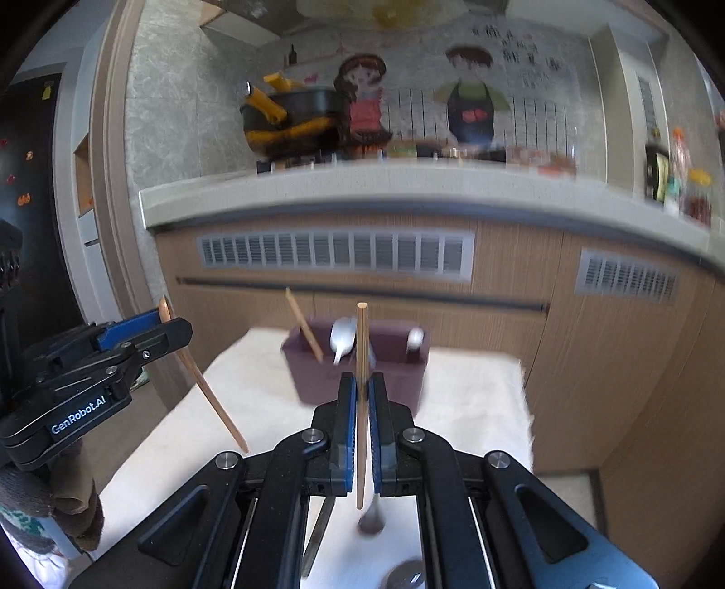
Determine the additional camera distance of the point at [384, 118] over the point at [569, 294]. Give it in centimetres. Roughly is fine. Number only.
Answer:
43
Estimate the distance that separates the point at [285, 372] and the point at [272, 494]. Give it in centimetres. Roughly is fine. Number only.
Answer:
44
How far is the point at [272, 494] from where the picture was taken (centimetres)? Roughly is fine. Number only.
Answer:
5
